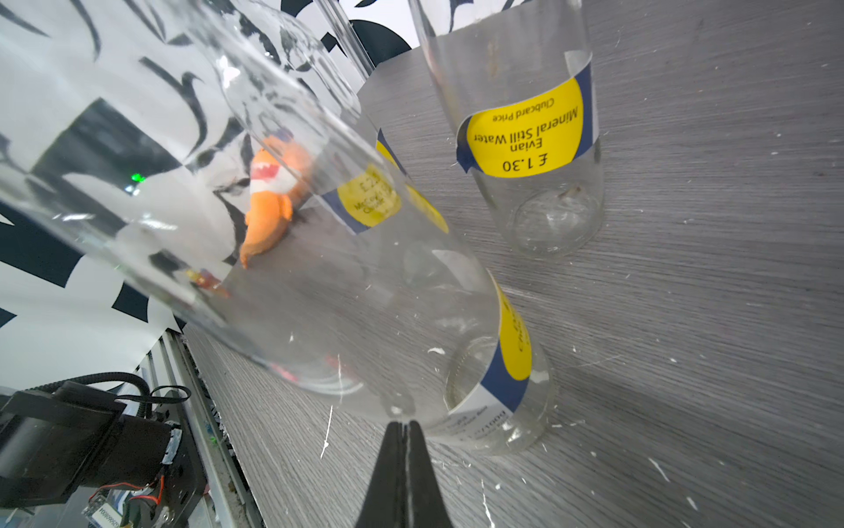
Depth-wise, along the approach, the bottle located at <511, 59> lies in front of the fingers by 74 mm.
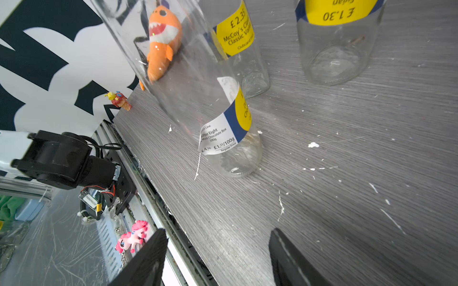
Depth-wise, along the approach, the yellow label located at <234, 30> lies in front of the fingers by 141 mm.
